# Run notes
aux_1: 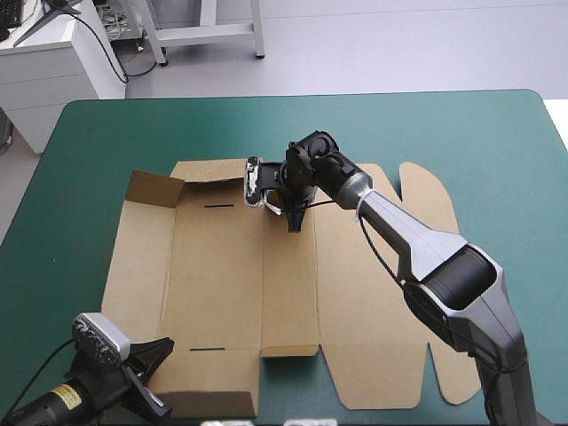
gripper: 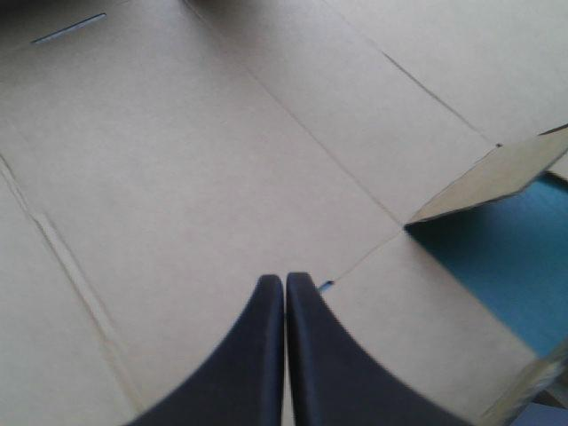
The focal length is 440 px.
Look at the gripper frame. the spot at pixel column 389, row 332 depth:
23.7 cm.
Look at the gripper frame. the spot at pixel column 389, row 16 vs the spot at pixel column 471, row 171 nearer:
The spot at pixel column 471, row 171.
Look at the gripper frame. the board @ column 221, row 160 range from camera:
28.6 cm.
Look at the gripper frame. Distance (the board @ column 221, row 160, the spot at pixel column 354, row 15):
19.9 cm.
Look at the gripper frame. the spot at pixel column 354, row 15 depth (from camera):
39.0 cm.
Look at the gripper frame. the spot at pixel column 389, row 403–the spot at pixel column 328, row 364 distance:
1.4 cm.
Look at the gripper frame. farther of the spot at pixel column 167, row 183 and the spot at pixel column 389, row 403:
The spot at pixel column 167, row 183.
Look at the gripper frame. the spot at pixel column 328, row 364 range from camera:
7.4 cm.
